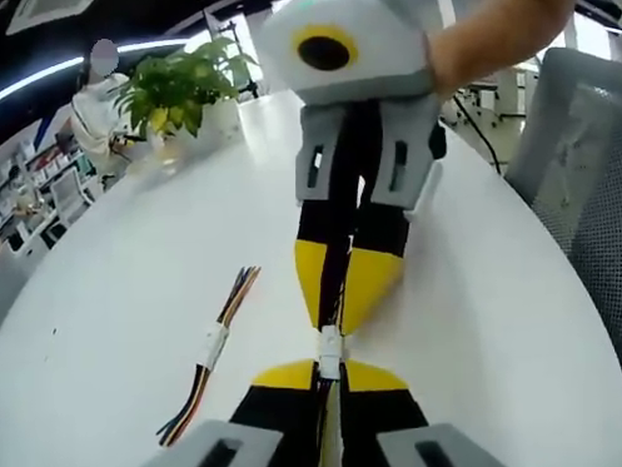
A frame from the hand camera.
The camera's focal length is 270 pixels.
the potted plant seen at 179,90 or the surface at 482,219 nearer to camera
the surface at 482,219

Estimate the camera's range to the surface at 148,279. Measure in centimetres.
25.9 centimetres

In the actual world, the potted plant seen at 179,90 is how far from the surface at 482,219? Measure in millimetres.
645 millimetres

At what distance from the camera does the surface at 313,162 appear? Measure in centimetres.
14.8 centimetres

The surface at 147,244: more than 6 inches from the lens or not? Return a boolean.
true

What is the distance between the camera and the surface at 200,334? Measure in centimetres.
18.0 centimetres

